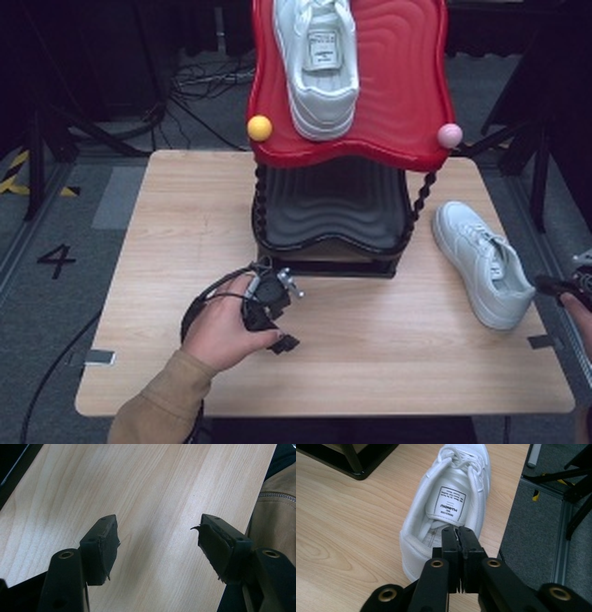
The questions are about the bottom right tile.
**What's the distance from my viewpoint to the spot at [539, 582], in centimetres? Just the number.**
90.5

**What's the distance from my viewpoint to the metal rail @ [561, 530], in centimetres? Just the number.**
105.6

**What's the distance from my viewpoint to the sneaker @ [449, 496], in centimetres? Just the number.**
19.1

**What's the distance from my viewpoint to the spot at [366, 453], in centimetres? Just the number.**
27.8

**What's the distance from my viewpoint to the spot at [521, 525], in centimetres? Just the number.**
104.5

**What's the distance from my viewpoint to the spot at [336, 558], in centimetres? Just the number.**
20.9

